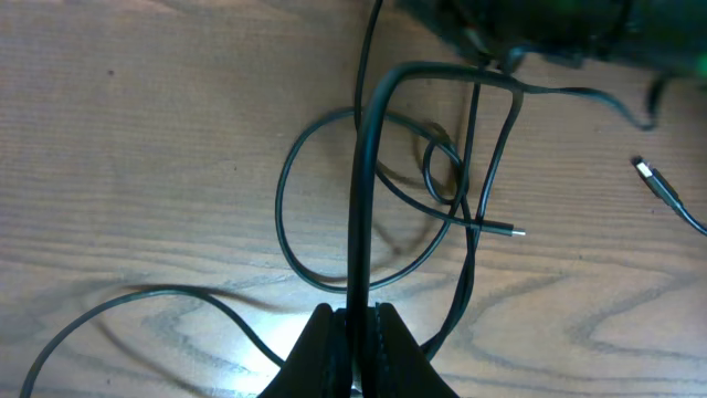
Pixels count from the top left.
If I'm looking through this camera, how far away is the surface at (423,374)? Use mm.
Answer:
62
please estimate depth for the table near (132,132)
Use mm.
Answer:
242
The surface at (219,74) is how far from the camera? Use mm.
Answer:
249
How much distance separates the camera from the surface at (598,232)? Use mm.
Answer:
274
